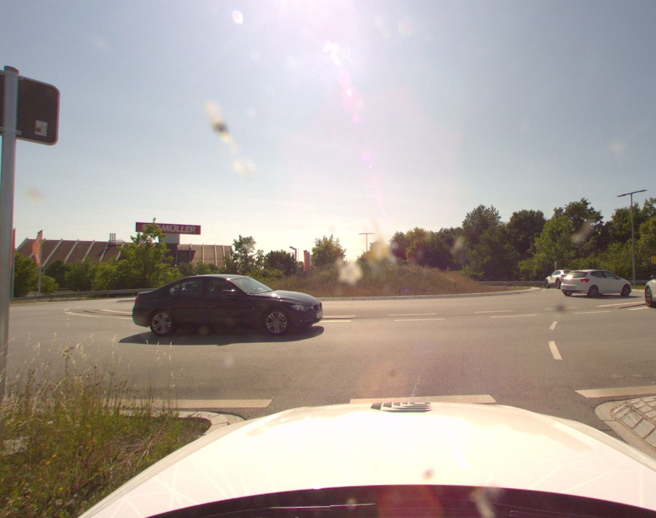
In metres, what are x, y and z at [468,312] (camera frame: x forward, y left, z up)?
(11.68, -4.74, -1.77)

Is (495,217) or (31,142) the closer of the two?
(31,142)

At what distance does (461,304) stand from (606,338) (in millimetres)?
7654

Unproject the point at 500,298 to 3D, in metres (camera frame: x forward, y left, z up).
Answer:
(16.67, -8.42, -1.90)

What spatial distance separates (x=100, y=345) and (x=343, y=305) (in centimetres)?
911

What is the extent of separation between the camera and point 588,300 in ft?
48.1

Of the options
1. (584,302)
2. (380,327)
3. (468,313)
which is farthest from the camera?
(584,302)

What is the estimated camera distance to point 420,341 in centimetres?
730

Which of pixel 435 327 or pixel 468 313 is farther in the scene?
pixel 468 313

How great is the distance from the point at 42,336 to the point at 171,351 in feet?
16.7

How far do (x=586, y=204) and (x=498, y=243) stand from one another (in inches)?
818

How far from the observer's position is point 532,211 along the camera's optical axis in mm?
62242

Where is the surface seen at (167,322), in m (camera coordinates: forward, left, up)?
(9.49, 3.65, -1.49)

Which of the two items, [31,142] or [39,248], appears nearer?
[31,142]

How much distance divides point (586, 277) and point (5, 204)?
2005 cm

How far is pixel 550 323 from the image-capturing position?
859 cm

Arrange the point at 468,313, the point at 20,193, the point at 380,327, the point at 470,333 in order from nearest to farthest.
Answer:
the point at 20,193, the point at 470,333, the point at 380,327, the point at 468,313

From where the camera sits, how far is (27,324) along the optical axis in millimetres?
13891

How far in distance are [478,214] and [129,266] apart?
58.3 m

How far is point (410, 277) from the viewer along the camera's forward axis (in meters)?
25.7

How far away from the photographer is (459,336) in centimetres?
745

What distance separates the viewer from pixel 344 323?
399 inches

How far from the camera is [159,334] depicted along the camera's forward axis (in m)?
9.81
